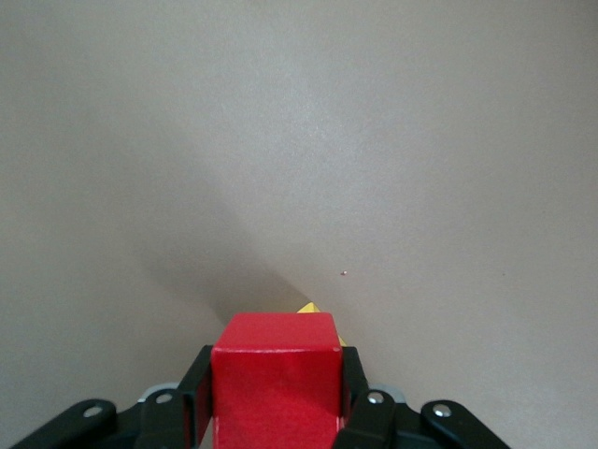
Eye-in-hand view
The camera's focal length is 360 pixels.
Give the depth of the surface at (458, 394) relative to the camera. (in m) approx. 0.259m
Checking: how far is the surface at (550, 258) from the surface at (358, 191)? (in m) approx. 0.146m
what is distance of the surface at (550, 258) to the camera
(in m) approx. 0.257m
